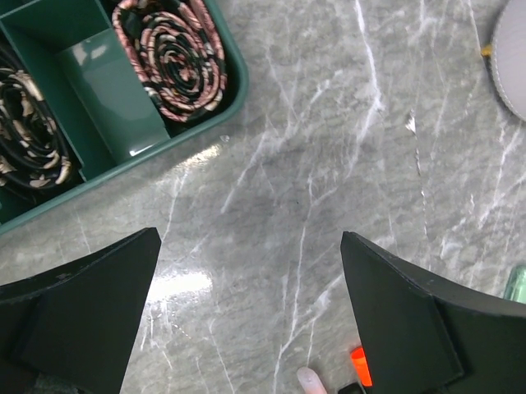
<question>How far sideways must you move the gripper to be aligned with the dark green tray at (x=107, y=91) (cm)? Return JSON. Use signs: + is right.</question>
<answer>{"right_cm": -12.7}</answer>
<question>how far ahead of the gripper tips is the dark green tray at (x=107, y=91) along its axis
In cm, please. Return JSON.</question>
<answer>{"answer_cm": 15.8}</answer>
